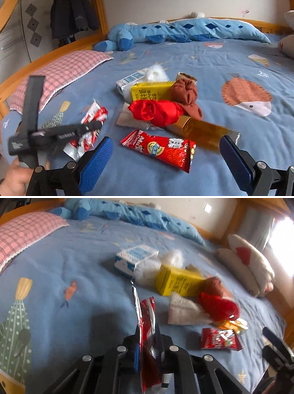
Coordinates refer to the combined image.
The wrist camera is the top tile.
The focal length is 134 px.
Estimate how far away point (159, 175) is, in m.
0.16
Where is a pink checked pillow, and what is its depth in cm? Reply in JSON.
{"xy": [63, 71], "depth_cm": 50.2}
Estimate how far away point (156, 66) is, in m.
0.32
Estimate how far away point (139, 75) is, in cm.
37.0
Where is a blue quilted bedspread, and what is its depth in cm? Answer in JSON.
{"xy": [209, 185], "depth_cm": 13.7}
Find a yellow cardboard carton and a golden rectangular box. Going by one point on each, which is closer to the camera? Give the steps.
Yellow cardboard carton: pixel (148, 90), depth ≈ 27.8 cm
Golden rectangular box: pixel (201, 131), depth ≈ 18.8 cm
Compare the depths: 18.8 < 27.8
Closer: golden rectangular box
